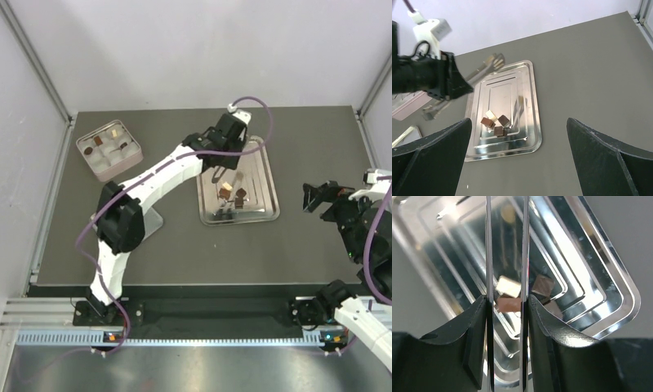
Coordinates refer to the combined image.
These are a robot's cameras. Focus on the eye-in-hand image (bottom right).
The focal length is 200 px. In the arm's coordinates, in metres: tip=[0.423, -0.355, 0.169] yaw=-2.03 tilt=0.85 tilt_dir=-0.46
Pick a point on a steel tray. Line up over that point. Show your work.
Steel tray: at (434, 219)
Going straight down, the gripper lands at: (508, 285)
Error right in the image ≈ -0.111 m
Error up in the image ≈ 0.098 m
Image right, in the arm's axes = (cos(yaw), sin(yaw)) = (cos(-2.03), sin(-2.03)) = (-0.443, -0.896)
Image up, in the arm's axes = (-sin(yaw), cos(yaw)) = (0.896, -0.443)
Move = error right × image right + error up × image up = -0.111 × (-0.443, -0.896) + 0.098 × (0.896, -0.443) = (0.137, 0.056) m
New position = tip + move = (0.423, -0.355) + (0.137, 0.056) = (0.560, -0.299) m
Length of the move = √(0.137² + 0.056²) = 0.148 m
Already lined up (within 0.02 m)? 0.148 ≥ 0.02, so no
